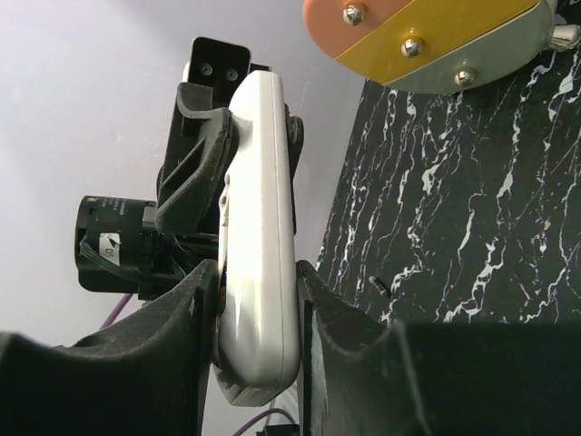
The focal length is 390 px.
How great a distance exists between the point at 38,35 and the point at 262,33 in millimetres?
370

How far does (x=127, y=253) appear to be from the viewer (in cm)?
27.6

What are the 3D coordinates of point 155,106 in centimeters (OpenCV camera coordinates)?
(-23.2, -19.1, 67.0)

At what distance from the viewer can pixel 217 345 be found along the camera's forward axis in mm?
123

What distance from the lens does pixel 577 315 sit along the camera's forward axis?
1.099 ft

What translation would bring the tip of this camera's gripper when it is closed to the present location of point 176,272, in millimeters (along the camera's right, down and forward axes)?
(-75, 24, 154)

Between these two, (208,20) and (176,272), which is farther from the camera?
(208,20)

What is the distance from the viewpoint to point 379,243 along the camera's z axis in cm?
61.2

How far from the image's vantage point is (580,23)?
0.405m

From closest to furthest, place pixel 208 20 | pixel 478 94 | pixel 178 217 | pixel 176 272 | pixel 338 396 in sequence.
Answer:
pixel 338 396, pixel 178 217, pixel 176 272, pixel 478 94, pixel 208 20

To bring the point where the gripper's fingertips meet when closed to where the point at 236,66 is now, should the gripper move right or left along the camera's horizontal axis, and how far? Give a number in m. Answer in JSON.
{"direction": "left", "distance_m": 0.025}

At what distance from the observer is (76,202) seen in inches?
25.09

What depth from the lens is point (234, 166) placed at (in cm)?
14.8

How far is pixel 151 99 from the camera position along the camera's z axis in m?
0.666

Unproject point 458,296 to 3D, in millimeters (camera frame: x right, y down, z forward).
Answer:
(190, 89, 450)

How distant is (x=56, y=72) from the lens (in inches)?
24.09

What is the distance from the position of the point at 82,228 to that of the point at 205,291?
18.7cm

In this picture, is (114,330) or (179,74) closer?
(114,330)

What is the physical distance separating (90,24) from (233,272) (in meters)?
0.673

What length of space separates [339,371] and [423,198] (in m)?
0.520

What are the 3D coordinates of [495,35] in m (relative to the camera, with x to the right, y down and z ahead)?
(0.196, -0.175, 0.384)

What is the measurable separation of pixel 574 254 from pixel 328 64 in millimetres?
568

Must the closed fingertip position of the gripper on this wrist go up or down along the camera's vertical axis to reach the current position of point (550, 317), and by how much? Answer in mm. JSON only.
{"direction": "down", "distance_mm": 69}

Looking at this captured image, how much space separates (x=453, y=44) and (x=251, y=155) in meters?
0.359

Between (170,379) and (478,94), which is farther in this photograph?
(478,94)

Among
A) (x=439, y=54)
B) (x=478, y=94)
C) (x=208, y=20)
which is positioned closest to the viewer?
(x=439, y=54)

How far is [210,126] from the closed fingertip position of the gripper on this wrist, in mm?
68
